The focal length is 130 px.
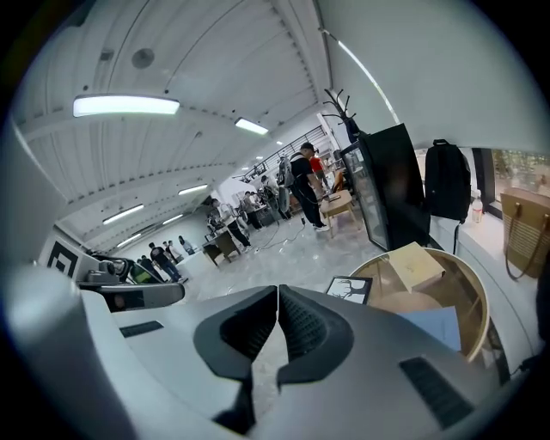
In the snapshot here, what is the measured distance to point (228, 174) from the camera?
4.879m

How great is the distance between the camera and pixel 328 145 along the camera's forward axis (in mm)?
4271

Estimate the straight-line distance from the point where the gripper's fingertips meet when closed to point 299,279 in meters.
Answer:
1.554

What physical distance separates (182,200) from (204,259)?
9.081ft

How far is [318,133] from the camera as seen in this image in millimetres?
4208

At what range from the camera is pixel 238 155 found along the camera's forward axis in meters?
4.527

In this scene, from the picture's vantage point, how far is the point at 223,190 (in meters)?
4.961

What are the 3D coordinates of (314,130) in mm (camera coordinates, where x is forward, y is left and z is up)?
(4172, -1310, 3390)

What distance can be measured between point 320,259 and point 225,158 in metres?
4.513

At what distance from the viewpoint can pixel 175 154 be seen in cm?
249.3

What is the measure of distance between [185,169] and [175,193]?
60.91 inches

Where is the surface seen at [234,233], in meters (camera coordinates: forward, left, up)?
(3.481, 1.228, -0.326)

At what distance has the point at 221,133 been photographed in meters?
2.814

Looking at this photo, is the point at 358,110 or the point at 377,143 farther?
the point at 358,110

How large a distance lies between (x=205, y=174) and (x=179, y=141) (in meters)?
2.213

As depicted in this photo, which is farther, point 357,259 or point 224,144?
point 224,144

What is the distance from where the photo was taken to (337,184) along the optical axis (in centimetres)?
267.6

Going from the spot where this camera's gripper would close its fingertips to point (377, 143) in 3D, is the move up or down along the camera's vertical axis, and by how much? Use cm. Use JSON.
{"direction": "up", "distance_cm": 62.8}

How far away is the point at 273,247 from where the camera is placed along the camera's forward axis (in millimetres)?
2917

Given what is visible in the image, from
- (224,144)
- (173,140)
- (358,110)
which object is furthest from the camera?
(224,144)

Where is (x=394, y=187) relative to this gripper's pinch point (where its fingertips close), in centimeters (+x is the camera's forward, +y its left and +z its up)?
(70.4, -91.2, 31.9)

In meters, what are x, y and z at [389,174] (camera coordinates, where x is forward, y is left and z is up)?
(0.791, -0.851, 0.358)

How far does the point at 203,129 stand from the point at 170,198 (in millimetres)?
3476

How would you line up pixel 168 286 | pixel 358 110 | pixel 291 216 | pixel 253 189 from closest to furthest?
pixel 168 286 < pixel 358 110 < pixel 291 216 < pixel 253 189

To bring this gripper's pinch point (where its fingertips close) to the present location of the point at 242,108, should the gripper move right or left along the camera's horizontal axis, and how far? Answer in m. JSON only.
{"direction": "left", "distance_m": 0.791}

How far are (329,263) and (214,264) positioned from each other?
3996 millimetres

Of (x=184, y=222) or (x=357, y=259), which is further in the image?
(x=184, y=222)
